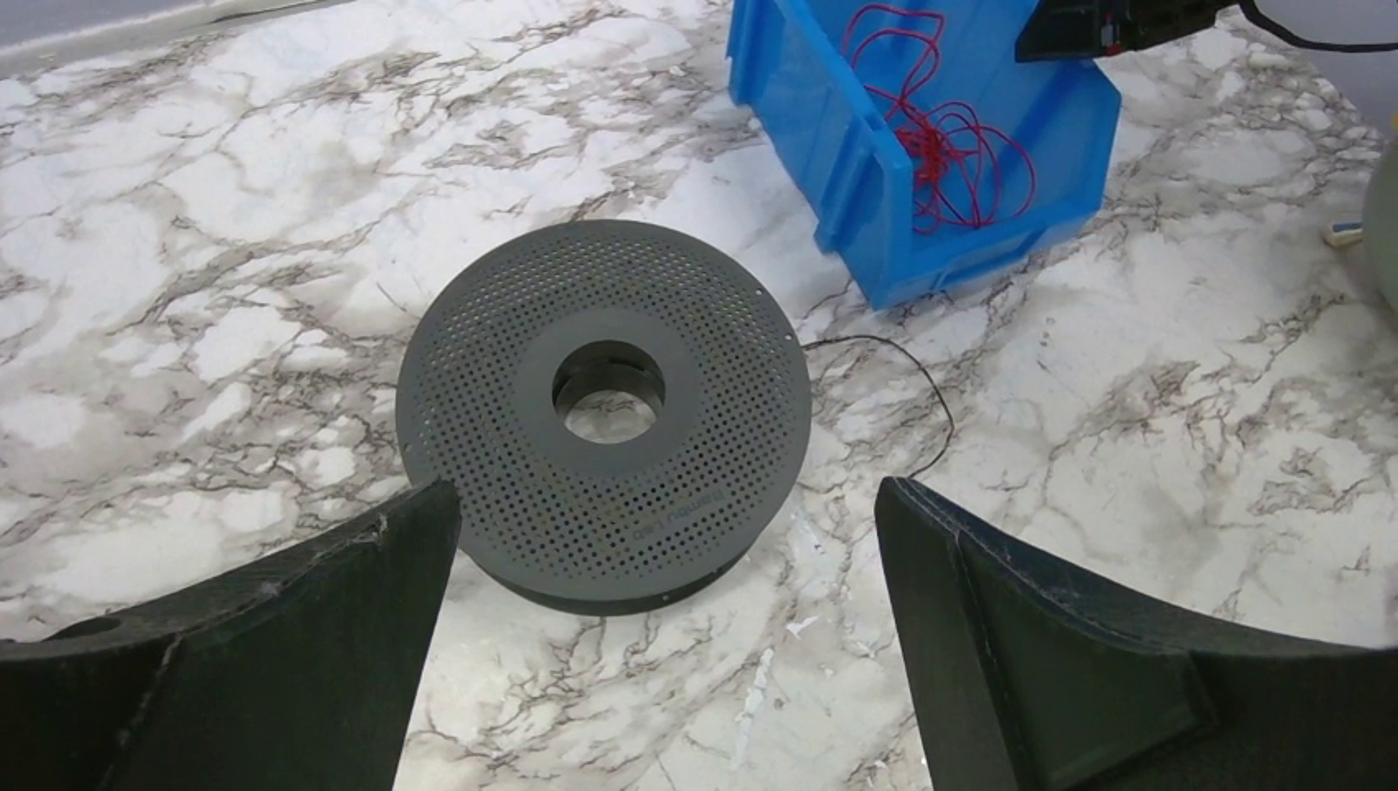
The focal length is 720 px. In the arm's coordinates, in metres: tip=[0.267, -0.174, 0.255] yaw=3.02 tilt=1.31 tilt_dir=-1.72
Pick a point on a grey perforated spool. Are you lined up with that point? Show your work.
Grey perforated spool: at (604, 305)
Going straight down, the gripper lands at: (641, 640)
Offset right in the image ~ -0.025 m
Offset up in the image ~ 0.155 m
Image right, in the arm's axes = (cos(yaw), sin(yaw)) = (cos(3.02), sin(3.02)) = (-0.993, 0.121)
Image up, in the arm's axes = (-sin(yaw), cos(yaw)) = (-0.121, -0.993)
Move = offset right * image right + offset up * image up = -0.025 * (-0.993, 0.121) + 0.155 * (-0.121, -0.993) = (0.006, -0.157) m
Target = tip + move = (0.267, -0.174) + (0.006, -0.157) = (0.273, -0.331) m
Length of the move = sqrt(0.006**2 + (-0.157)**2) = 0.157 m
Lined up (within 0.02 m)? 0.157 >= 0.02, so no
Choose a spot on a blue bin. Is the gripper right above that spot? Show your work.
Blue bin: at (1050, 102)
Going straight down, the gripper lands at: (641, 640)
Offset right in the image ~ 0.233 m
Offset up in the image ~ 0.295 m
Image right, in the arm's axes = (cos(yaw), sin(yaw)) = (cos(3.02), sin(3.02)) = (-0.993, 0.121)
Image up, in the arm's axes = (-sin(yaw), cos(yaw)) = (-0.121, -0.993)
Move = offset right * image right + offset up * image up = 0.233 * (-0.993, 0.121) + 0.295 * (-0.121, -0.993) = (-0.267, -0.265) m
Target = tip + move = (0.267, -0.174) + (-0.267, -0.265) = (0.000, -0.439) m
Length of the move = sqrt((-0.267)**2 + (-0.265)**2) = 0.376 m
Lined up (within 0.02 m)? 0.376 >= 0.02, so no
